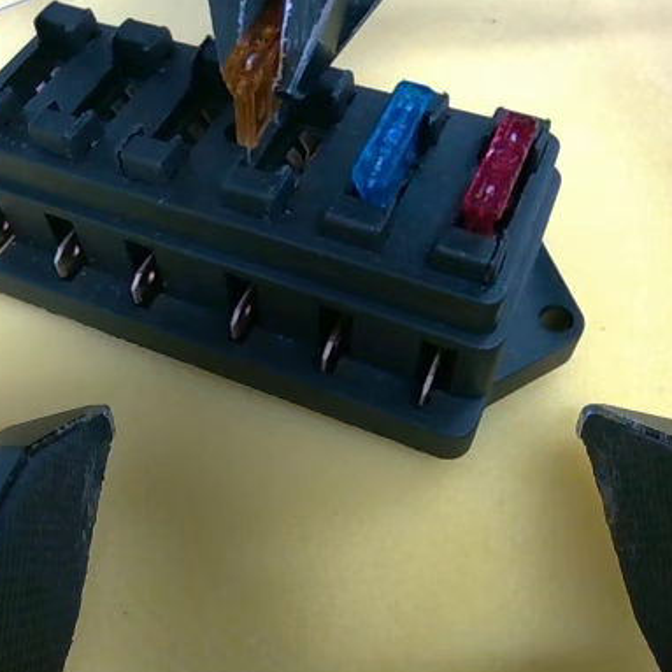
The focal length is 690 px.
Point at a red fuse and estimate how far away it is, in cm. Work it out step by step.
Location: (486, 199)
Edge pixels: (473, 230), (527, 116)
Span in pixels = √((527 − 473)² + (230 − 116)²) = 126 px
True span ≈ 1.8 cm
Depth = focal length × true span ÷ span in pixels = 690 × 1.8 ÷ 126 = 9.9 cm
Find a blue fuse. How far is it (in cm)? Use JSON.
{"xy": [385, 160], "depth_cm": 9.7}
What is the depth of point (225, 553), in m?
0.104
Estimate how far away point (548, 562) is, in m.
0.101
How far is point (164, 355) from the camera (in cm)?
12.6
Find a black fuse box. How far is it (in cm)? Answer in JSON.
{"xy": [125, 213], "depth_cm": 11.1}
